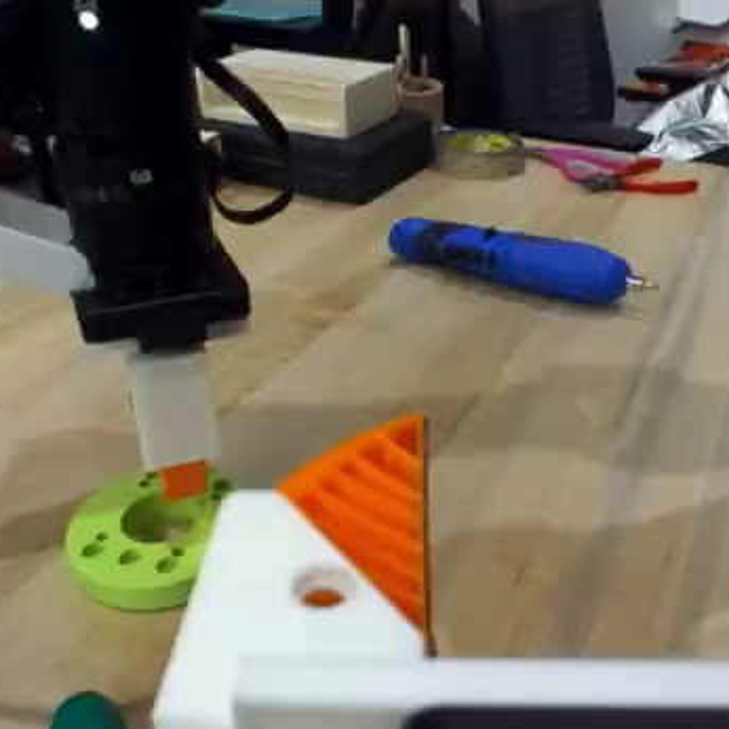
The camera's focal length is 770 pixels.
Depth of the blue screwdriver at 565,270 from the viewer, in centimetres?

The depth is 58.8 cm.

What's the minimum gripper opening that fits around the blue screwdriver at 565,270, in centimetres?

Around 4.3 cm across.

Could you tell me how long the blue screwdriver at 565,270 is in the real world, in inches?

8.8 in, roughly.

